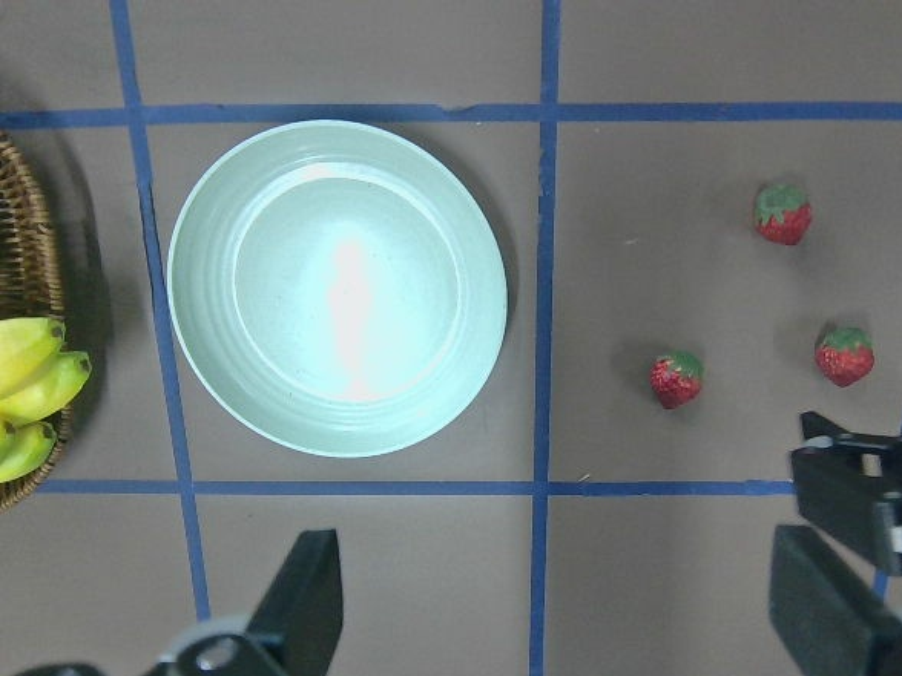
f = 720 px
How far is it, along the gripper's heading, from the fingertips to the plate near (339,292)? Give it in inches. Just the number. 11
In the gripper frame, what's the up/down move from the current aim to the plate? Give it in inches. 1 up
right shift needed to reach the plate? Return a boolean. false
